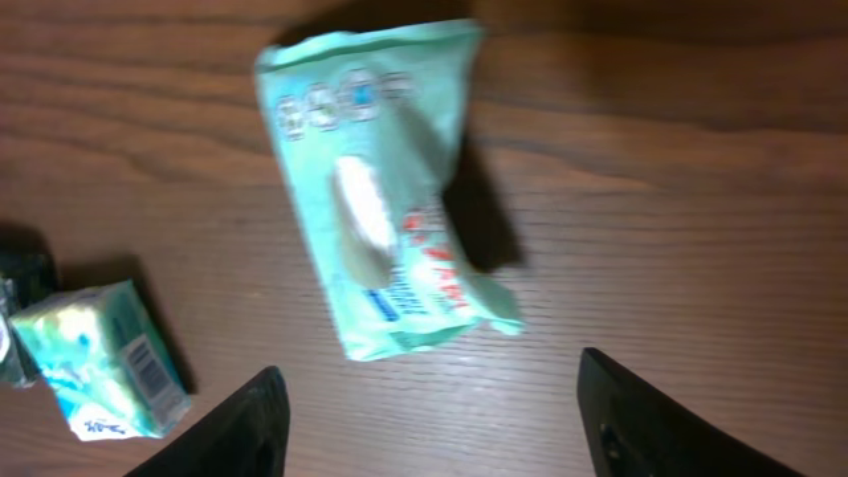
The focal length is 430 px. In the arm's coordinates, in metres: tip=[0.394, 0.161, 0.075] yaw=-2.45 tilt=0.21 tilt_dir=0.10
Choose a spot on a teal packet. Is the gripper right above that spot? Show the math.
Teal packet: pixel (361, 92)
Going straight down, the gripper lands at: (445, 301)
Error right in the image ~ -0.026 m
Error up in the image ~ 0.064 m
Image right, in the arm's axes = (cos(yaw), sin(yaw)) = (cos(-2.45), sin(-2.45)) = (-0.770, -0.638)
Image up, in the arm's axes = (-sin(yaw), cos(yaw)) = (0.638, -0.770)
Move = error right * image right + error up * image up = -0.026 * (-0.770, -0.638) + 0.064 * (0.638, -0.770) = (0.061, -0.033) m
New position = tip + move = (0.394, 0.161) + (0.061, -0.033) = (0.455, 0.128) m
Length of the move = sqrt(0.061**2 + (-0.033)**2) = 0.069 m
Lined up (within 0.02 m)? 0.069 >= 0.02, so no
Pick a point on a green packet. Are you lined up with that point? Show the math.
Green packet: pixel (86, 331)
Going straight down, the gripper lands at: (445, 301)
Error right in the image ~ -0.158 m
Error up in the image ~ -0.035 m
Image right, in the arm's axes = (cos(yaw), sin(yaw)) = (cos(-2.45), sin(-2.45)) = (-0.770, -0.638)
Image up, in the arm's axes = (-sin(yaw), cos(yaw)) = (0.638, -0.770)
Move = error right * image right + error up * image up = -0.158 * (-0.770, -0.638) + (-0.035) * (0.638, -0.770) = (0.099, 0.128) m
New position = tip + move = (0.394, 0.161) + (0.099, 0.128) = (0.493, 0.289) m
Length of the move = sqrt(0.099**2 + 0.128**2) = 0.162 m
Lined up (within 0.02 m)? 0.162 >= 0.02, so no
